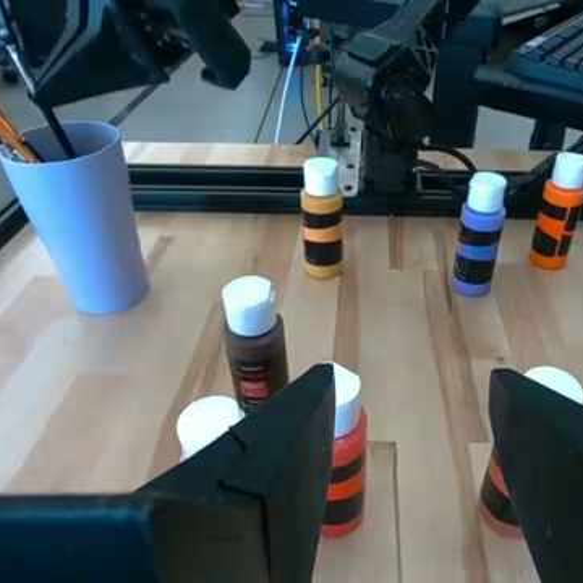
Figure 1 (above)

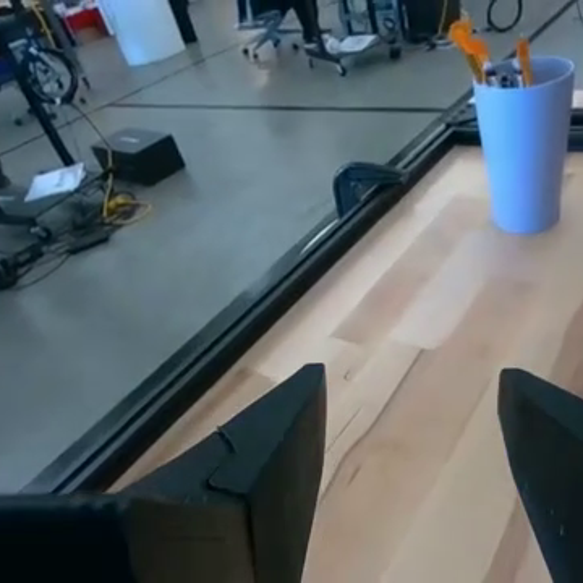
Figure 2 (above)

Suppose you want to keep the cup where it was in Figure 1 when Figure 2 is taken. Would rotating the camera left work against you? yes
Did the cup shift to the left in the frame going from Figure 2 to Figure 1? yes
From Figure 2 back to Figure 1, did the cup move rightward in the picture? no
